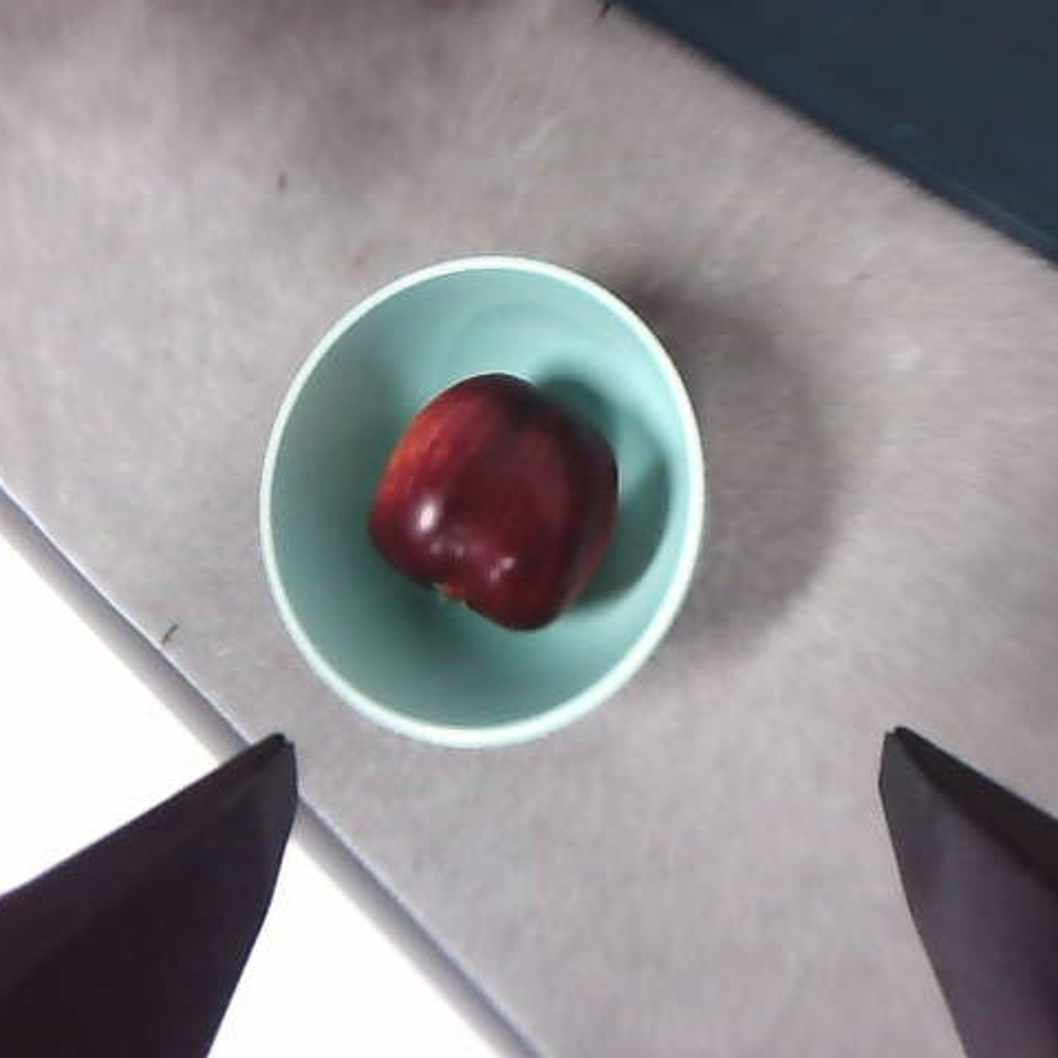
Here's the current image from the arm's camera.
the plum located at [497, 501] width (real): 2.4 inches
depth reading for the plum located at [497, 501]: 9.8 inches
